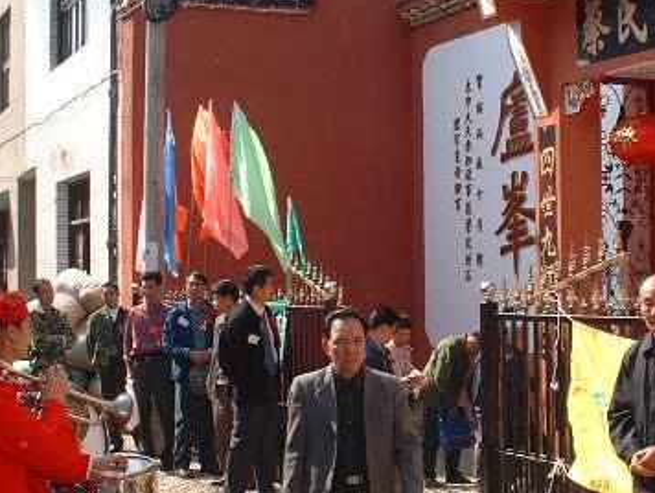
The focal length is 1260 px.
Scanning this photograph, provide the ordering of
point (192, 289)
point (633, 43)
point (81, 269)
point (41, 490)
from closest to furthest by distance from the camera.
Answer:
point (41, 490)
point (633, 43)
point (192, 289)
point (81, 269)

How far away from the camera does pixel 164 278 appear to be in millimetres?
14380

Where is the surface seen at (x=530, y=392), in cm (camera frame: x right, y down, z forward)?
(124, 89, 762)

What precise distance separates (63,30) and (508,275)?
10290 mm

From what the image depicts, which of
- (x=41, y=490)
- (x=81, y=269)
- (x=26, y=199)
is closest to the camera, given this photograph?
(x=41, y=490)

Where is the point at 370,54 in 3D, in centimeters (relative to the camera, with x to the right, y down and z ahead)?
(57, -250, 1654)

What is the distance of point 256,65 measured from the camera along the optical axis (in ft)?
52.9

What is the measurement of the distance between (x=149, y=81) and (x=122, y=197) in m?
3.87

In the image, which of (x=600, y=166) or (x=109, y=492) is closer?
(x=109, y=492)

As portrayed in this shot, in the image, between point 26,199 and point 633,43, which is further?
point 26,199

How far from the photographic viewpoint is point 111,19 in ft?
58.6

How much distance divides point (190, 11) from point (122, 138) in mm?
2176

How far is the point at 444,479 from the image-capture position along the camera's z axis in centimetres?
1167

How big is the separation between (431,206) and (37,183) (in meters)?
8.85

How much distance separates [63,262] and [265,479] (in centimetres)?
1168

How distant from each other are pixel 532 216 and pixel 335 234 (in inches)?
148

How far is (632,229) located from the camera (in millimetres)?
11411

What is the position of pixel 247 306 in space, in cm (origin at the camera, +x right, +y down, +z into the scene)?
(-60, 45, 960)

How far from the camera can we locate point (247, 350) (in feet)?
30.7

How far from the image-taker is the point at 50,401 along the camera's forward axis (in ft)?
14.1

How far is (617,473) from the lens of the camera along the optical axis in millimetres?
6475

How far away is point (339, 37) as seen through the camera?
1647 cm

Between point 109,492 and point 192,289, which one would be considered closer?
point 109,492
